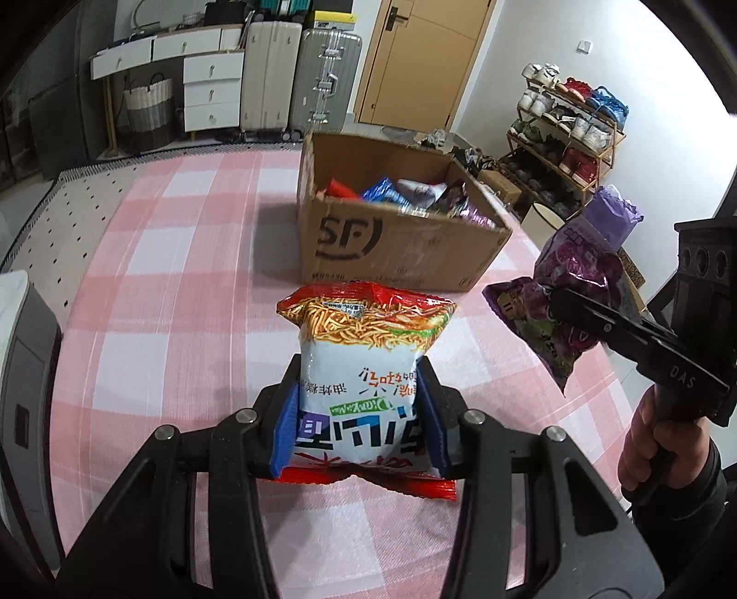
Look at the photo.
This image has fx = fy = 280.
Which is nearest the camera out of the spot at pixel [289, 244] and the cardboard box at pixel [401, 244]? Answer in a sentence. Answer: The cardboard box at pixel [401, 244] is nearer the lens.
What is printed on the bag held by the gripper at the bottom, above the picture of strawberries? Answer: The bag shows a picture of noodles, not strawberries.
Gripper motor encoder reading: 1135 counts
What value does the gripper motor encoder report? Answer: The gripper motor encoder reports 1135 counts.
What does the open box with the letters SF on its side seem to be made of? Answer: Brown cardboard
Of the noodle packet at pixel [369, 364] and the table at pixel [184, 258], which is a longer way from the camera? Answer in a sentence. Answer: I'd go with the table.
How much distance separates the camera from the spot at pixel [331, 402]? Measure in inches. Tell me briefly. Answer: Around 3.7 in.
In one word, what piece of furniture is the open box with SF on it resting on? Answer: Table
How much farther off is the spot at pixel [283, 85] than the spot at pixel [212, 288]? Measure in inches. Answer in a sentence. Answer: That's about 48.4 in.
